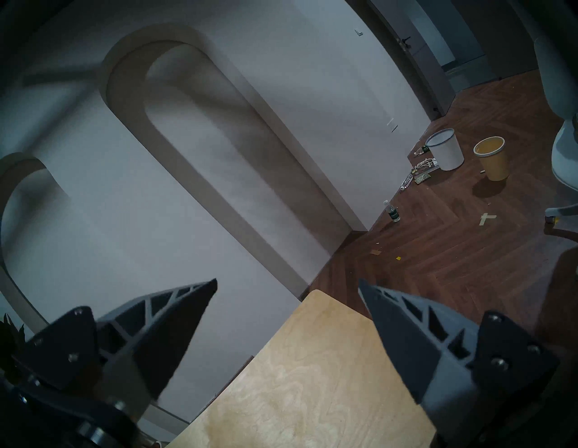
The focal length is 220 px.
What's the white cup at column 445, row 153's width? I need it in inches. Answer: 8.3 inches
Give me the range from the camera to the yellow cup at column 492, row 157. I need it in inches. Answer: 42.4 inches
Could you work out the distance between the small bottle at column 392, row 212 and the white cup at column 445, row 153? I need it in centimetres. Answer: 60.8 centimetres
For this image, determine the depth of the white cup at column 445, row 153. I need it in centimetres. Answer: 149.9 centimetres
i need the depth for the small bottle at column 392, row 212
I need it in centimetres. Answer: 159.5 centimetres
